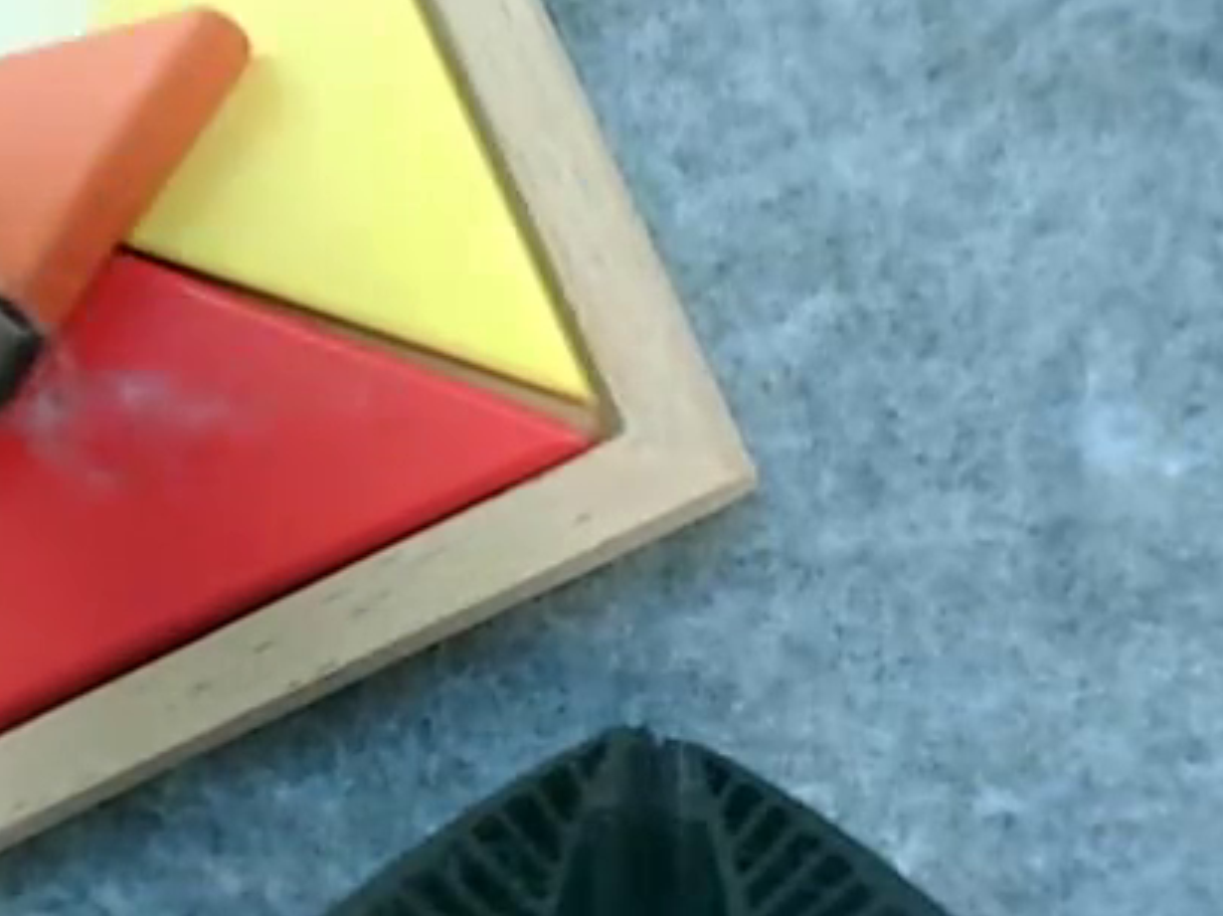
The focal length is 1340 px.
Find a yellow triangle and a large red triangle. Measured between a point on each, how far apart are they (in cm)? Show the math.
Yellow triangle: at (338, 192), depth ≈ 14.1 cm
Large red triangle: at (207, 452), depth ≈ 13.9 cm
Gap in the image plane ≈ 3.0 cm
Depth gap = 14.1 − 13.9 = 0.2 cm
Straight-line distance = √(gap in the image plane² + depth gap²) = √(3.0² + 0.2²) = 3.0 cm
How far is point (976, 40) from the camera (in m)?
0.141
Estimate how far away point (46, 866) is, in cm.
14.7
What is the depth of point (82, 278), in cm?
13.9
